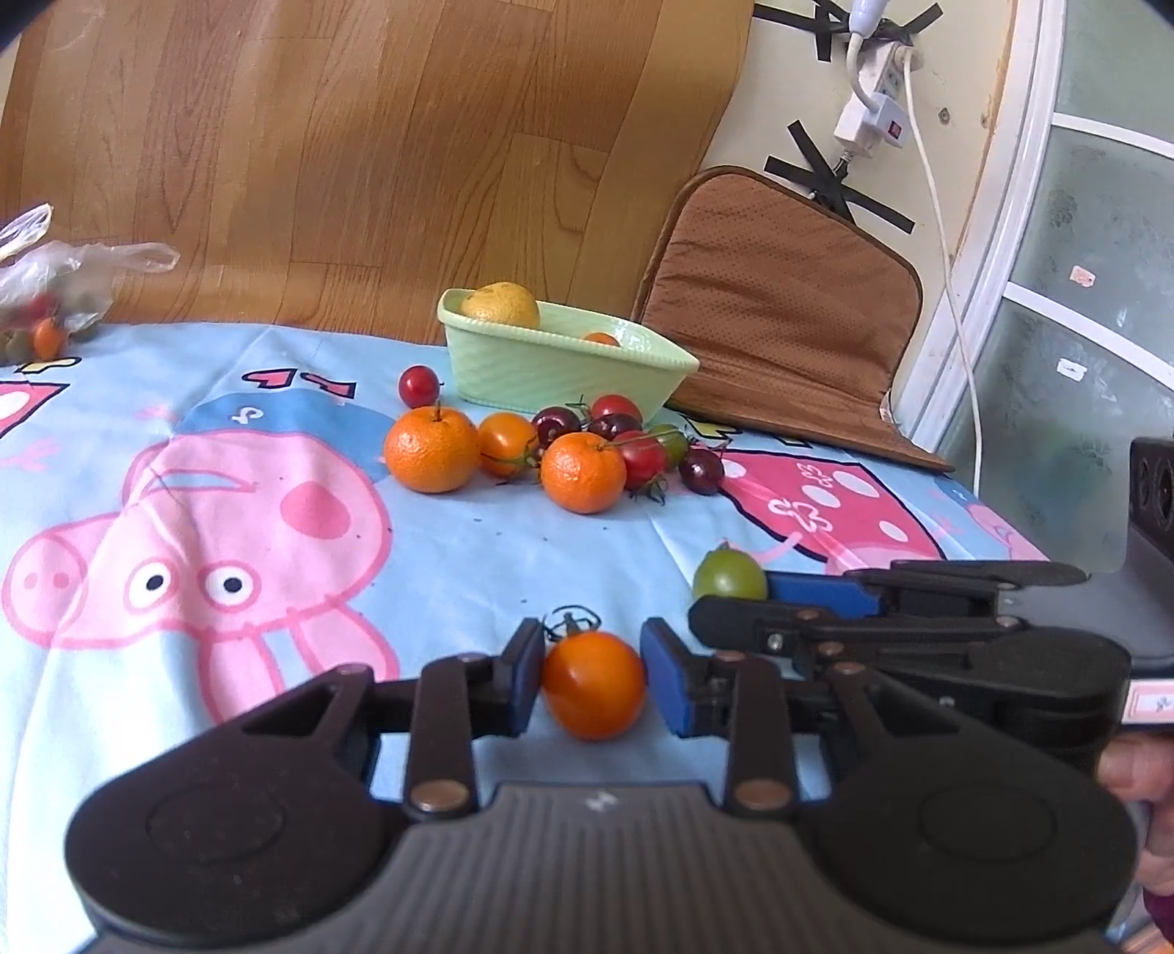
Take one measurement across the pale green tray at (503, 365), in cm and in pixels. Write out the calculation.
True size ≈ 15.0 cm
Edge pixels: (448, 344), (682, 381)
Size in pixels = √((682 − 448)² + (381 − 344)²) = 237 px
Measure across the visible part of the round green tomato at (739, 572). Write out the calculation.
True size ≈ 2.6 cm
Edge pixels: (696, 572), (765, 573)
Size in pixels = √((765 − 696)² + (573 − 572)²) = 69 px
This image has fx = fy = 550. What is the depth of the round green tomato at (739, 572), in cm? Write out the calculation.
Depth = focal length × true size / size in pixels = 550 × 2.6 / 69 = 20.7 cm
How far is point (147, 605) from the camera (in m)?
0.124
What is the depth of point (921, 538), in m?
0.340
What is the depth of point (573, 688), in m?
0.138
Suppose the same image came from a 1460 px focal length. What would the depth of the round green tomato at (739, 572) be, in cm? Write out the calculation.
Depth = focal length × true size / size in pixels = 1460 × 2.6 / 69 = 55.0 cm
